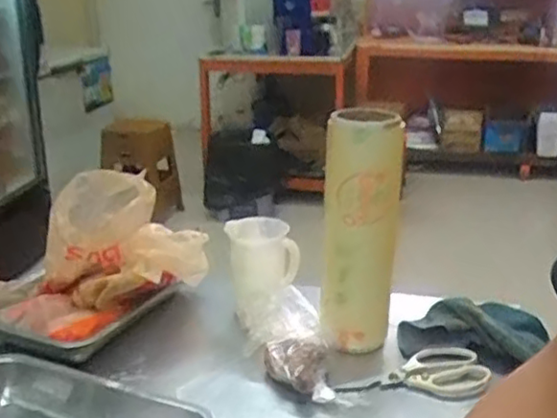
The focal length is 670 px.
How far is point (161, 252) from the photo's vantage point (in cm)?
92.9

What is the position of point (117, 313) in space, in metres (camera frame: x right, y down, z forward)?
(-0.217, 0.141, 0.898)

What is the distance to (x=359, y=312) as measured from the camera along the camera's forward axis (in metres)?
0.878

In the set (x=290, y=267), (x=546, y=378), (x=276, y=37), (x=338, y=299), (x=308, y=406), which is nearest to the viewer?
(x=546, y=378)

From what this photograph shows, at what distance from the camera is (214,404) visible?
0.790 metres

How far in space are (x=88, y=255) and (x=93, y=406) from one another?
244 millimetres

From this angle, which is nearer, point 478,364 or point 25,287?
point 478,364

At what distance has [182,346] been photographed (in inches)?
36.24

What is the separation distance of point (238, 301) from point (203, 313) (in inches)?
2.16

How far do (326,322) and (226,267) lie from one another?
0.577ft

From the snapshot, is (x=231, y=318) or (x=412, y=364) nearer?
(x=412, y=364)

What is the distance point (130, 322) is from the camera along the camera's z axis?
90.0cm

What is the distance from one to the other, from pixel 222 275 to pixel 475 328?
0.357m

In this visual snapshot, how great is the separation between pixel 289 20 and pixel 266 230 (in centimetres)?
193.3

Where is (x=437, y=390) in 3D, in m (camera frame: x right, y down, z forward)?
(0.194, 0.222, 0.814)

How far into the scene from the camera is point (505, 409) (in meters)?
0.409

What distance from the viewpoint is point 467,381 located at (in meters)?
0.828

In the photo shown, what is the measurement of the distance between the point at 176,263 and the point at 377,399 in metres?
0.332

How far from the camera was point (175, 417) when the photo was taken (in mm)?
734

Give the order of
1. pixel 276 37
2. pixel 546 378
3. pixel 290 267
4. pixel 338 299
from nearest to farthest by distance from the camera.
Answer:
pixel 546 378, pixel 338 299, pixel 290 267, pixel 276 37

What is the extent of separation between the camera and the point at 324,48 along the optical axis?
2.855 meters

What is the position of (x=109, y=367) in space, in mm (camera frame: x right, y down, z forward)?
(-215, 202, 849)
